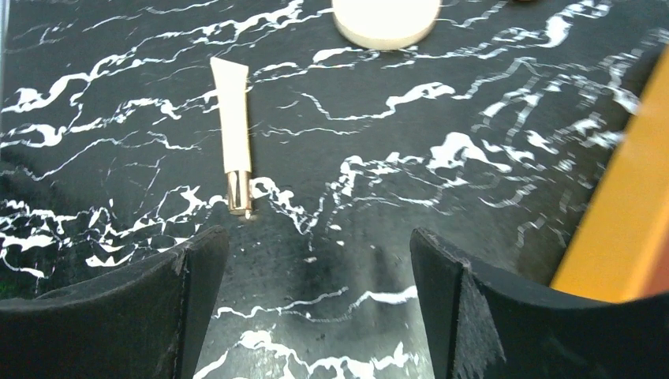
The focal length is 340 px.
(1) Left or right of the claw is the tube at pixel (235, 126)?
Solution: left
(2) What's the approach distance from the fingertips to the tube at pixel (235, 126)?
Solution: 12.0 centimetres
